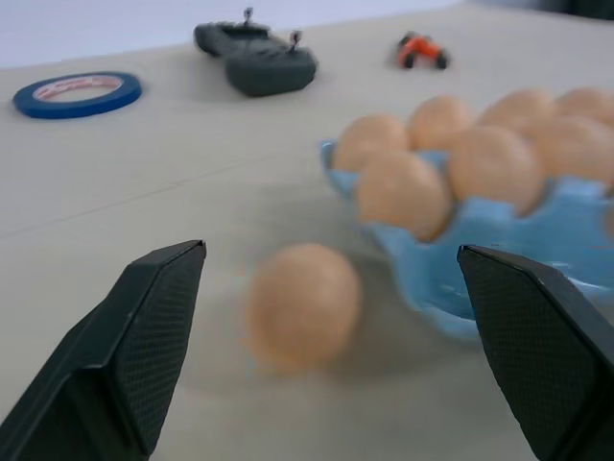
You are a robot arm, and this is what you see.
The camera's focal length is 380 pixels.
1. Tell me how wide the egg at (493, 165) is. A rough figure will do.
0.04 metres
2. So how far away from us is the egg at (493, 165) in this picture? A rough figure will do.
0.15 metres
